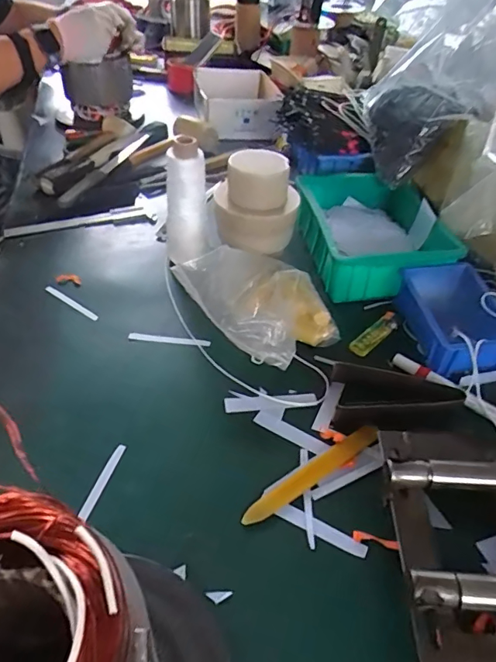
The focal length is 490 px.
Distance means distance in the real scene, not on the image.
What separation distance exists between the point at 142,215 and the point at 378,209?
371mm

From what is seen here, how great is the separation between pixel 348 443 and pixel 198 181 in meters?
0.367

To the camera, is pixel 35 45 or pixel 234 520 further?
pixel 35 45

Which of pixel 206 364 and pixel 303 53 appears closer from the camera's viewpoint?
pixel 206 364

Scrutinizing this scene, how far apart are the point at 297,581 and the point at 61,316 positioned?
41.4 centimetres

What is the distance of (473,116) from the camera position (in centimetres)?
67.1

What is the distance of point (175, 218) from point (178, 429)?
29.0 centimetres

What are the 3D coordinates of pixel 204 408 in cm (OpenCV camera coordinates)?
(-4.6, 8.2, 51.5)

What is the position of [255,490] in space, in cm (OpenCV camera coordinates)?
(0.7, 14.3, 43.8)

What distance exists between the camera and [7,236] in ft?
2.438

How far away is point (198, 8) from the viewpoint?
1.345m

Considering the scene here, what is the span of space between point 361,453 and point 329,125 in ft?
1.728

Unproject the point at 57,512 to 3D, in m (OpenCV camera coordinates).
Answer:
(-0.092, 0.088, 0.236)

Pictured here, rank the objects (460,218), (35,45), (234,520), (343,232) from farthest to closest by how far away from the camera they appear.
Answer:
(35,45), (343,232), (460,218), (234,520)

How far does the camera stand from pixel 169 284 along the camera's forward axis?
0.660 m

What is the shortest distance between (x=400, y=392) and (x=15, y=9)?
1.167 m

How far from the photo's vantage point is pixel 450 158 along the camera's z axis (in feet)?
2.319

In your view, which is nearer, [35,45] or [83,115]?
[35,45]

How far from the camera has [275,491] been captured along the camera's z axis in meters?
0.436

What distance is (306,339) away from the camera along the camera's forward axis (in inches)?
22.37

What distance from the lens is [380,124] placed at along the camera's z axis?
0.700m

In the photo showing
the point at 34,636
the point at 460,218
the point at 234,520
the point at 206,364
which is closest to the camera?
the point at 34,636

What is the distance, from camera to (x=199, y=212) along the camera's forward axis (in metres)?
0.656
